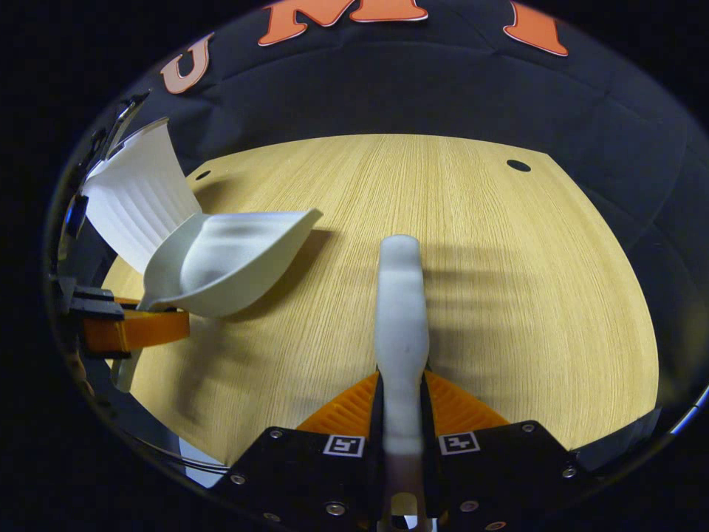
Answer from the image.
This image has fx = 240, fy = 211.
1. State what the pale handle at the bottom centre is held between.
Two orange gripper fingers
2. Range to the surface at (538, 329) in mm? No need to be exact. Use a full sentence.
In this image, the depth of the surface at (538, 329) is roughly 155 mm.
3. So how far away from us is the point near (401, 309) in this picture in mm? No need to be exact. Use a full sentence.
The range from the camera to the point near (401, 309) is 141 mm.
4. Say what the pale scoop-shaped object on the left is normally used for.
Collecting swept-up dirt
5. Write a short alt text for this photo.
Robot grippers above a wooden table
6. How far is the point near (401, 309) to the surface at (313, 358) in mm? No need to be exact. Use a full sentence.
The distance of the point near (401, 309) from the surface at (313, 358) is about 89 mm.
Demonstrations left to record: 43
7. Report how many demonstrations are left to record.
There are 43 demonstrations left to record.
